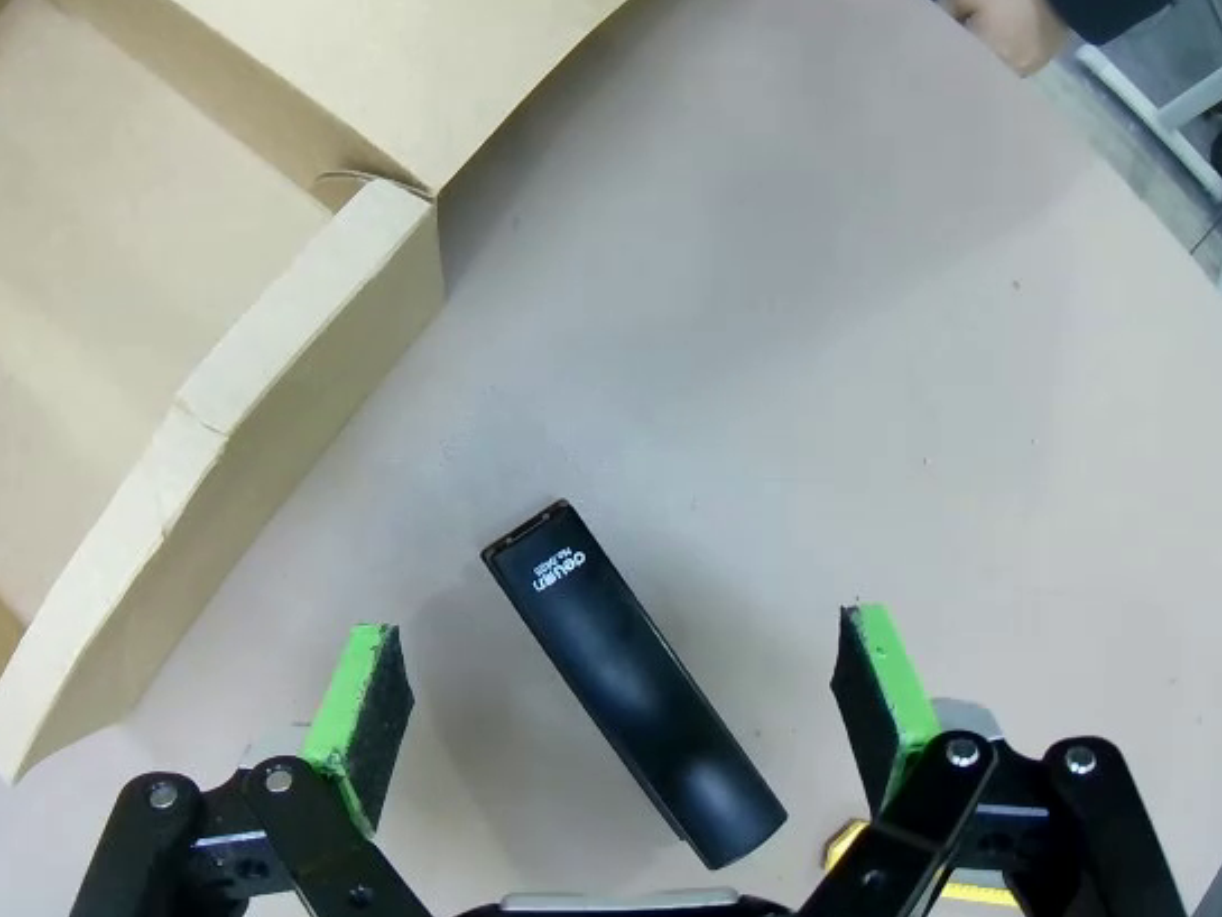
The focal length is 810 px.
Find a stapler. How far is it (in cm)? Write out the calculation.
Pixel: (628, 684)
Opposite edges: (593, 718), (679, 657)
Apparent size = √((679 - 593)² + (718 - 657)²) = 105 px
Physical size ≈ 2.9 cm
Distance from the camera = focal length · physical size / apparent size = 810 · 2.9 / 105 = 22.4 cm
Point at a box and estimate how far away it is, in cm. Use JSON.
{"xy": [160, 297], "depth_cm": 25.1}
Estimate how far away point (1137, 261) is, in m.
0.304
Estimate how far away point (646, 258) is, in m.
0.273
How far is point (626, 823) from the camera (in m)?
0.245
